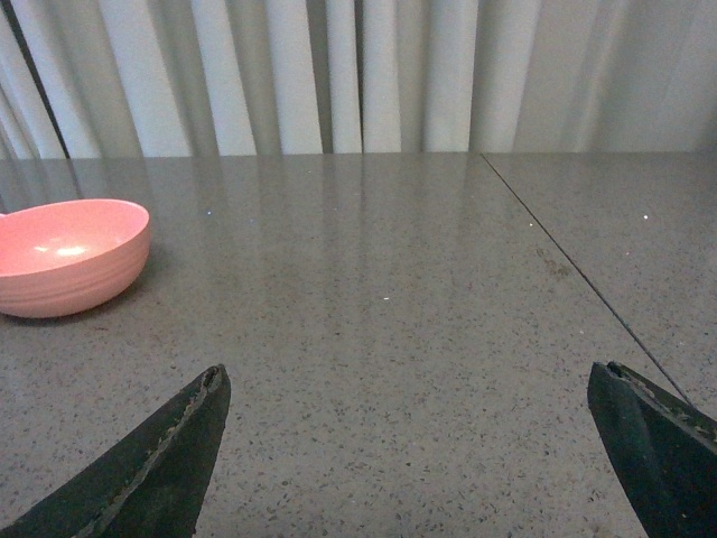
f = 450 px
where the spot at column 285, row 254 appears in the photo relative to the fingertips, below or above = above
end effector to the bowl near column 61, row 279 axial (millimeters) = 162
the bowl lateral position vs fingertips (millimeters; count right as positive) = -195
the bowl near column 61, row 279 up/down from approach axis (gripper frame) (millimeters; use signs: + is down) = 72
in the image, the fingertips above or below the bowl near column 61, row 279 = below
